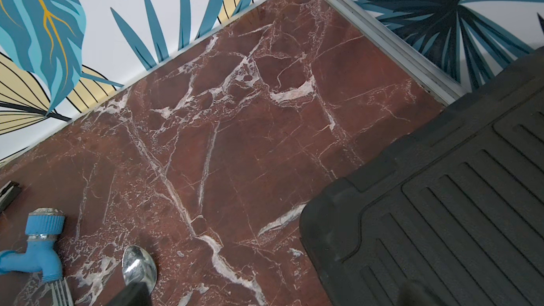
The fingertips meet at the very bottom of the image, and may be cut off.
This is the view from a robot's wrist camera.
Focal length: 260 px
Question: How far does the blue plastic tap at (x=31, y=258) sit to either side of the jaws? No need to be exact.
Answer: Left 0.30 meters

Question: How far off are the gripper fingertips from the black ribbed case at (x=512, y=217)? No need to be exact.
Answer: 0.18 meters

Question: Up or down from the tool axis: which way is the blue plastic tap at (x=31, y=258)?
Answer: Down

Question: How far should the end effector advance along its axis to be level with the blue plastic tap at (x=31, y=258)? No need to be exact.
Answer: 0.17 meters

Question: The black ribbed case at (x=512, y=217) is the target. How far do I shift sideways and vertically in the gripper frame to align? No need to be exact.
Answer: Right 0.16 meters and down 0.03 meters

